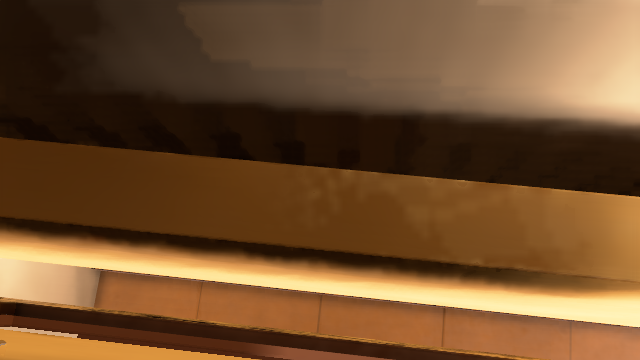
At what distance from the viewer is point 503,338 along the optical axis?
181.8 centimetres

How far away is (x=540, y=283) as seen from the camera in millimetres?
382

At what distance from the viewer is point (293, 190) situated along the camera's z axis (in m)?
0.340

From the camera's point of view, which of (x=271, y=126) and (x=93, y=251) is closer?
(x=271, y=126)

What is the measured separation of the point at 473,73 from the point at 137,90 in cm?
24.2

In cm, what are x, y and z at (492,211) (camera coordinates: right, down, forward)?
(10.0, 1.8, 33.1)

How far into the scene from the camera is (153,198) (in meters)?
0.343

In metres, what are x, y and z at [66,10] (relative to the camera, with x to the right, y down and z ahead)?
(-0.139, -0.093, 0.313)

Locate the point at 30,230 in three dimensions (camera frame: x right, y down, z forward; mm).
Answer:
(-208, 36, 410)

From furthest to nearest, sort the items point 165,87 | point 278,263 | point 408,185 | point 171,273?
point 171,273, point 278,263, point 165,87, point 408,185

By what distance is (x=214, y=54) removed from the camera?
0.347 meters

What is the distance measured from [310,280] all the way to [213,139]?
0.205m

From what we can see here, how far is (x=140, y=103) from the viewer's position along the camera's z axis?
451 millimetres

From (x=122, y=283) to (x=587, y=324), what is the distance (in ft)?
4.990

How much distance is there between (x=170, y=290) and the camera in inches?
74.89

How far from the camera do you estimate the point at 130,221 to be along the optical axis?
1.115 ft

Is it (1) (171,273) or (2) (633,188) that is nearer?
(2) (633,188)

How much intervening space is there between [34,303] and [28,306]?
0.059 ft

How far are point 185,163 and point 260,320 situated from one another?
1594 millimetres

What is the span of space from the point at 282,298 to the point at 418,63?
1.626 meters

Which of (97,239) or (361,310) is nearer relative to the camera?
(97,239)

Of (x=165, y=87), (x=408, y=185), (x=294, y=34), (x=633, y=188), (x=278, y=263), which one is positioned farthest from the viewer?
(x=633, y=188)

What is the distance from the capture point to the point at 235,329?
0.371m
